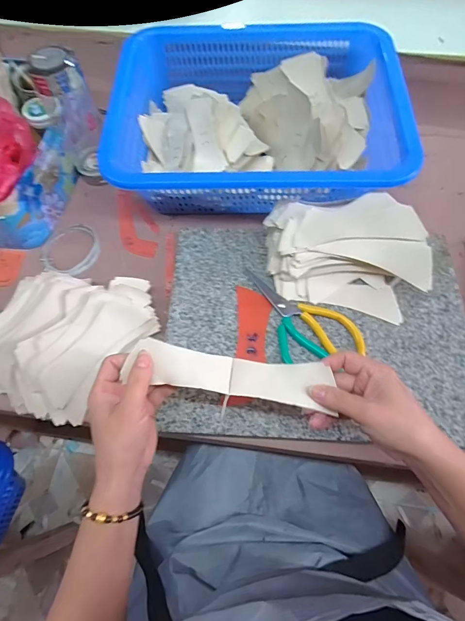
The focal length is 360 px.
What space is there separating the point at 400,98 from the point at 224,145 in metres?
0.262

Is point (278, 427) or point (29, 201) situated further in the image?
point (29, 201)

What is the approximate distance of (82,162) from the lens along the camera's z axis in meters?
0.615

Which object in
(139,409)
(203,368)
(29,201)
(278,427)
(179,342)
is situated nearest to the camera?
(139,409)

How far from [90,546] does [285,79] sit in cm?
65.5

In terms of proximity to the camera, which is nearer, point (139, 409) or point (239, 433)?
point (139, 409)

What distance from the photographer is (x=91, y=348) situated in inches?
18.29

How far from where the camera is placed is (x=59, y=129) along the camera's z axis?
22.00 inches

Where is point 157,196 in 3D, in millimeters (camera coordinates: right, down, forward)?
(-110, -168, 528)

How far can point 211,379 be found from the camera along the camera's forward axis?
0.360 m

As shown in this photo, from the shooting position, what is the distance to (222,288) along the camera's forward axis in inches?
19.90

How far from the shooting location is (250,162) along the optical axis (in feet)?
1.892

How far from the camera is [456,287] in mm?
492

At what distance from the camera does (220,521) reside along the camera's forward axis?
0.479 meters

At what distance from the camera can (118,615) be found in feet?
1.025

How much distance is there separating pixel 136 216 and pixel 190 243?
0.405 feet

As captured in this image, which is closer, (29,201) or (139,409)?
(139,409)

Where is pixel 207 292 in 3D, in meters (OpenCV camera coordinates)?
(-0.034, -0.026, 0.503)

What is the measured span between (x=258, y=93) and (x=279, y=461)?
607 millimetres

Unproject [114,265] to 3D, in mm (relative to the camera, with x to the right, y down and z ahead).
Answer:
(-183, -70, 556)

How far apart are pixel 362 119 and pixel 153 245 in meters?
0.389

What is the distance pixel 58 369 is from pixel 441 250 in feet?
1.795

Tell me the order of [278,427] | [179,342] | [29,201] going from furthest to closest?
1. [29,201]
2. [179,342]
3. [278,427]
